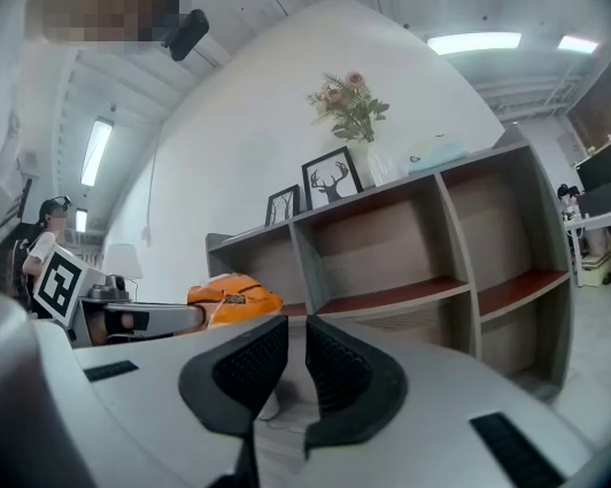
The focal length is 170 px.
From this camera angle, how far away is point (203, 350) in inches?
2.46

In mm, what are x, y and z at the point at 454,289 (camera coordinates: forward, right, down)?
(250, 260, 84)

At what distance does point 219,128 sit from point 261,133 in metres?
0.365

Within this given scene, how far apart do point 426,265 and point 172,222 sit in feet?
4.032

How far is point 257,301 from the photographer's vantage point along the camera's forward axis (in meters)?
0.202

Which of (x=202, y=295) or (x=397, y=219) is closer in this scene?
(x=202, y=295)

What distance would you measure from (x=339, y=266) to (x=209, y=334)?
1.347 ft

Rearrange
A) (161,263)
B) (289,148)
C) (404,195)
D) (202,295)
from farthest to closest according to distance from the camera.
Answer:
1. (161,263)
2. (289,148)
3. (404,195)
4. (202,295)

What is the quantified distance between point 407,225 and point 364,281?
0.178m

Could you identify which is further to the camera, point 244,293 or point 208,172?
point 208,172

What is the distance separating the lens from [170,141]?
3.565 ft

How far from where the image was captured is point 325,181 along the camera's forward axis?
18.29 inches

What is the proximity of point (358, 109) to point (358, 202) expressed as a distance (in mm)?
222

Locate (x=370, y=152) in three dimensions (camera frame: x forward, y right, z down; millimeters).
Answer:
(363, 154, -214)

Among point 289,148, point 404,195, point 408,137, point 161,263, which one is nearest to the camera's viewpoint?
point 404,195

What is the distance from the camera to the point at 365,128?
1.164 feet

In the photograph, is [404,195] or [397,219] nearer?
[404,195]

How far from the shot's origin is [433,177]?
27.2 centimetres

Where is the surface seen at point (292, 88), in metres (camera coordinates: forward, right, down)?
(0.591, -0.054, -0.674)

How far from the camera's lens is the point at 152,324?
0.133m

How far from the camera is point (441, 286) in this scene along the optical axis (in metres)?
0.290

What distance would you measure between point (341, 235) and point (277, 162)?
0.360m

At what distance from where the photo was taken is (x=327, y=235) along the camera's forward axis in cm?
47.9
